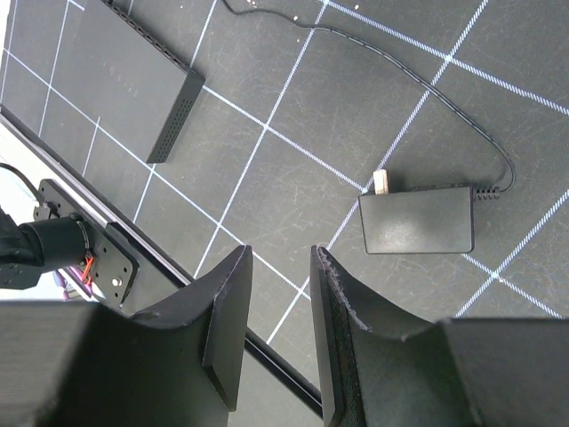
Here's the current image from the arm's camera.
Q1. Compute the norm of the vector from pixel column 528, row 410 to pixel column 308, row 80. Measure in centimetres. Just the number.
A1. 28.4

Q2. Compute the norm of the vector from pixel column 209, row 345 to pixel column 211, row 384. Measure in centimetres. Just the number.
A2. 1.0

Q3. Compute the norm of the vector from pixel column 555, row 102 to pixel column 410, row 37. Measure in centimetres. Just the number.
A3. 10.2

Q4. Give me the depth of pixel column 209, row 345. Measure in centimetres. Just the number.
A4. 7.1

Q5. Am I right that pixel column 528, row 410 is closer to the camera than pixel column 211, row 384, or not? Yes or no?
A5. Yes.

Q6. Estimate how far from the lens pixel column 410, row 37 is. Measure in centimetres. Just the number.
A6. 24.5

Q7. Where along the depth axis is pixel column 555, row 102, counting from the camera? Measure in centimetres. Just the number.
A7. 21.3

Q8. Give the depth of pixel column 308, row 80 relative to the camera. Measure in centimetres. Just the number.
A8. 28.4

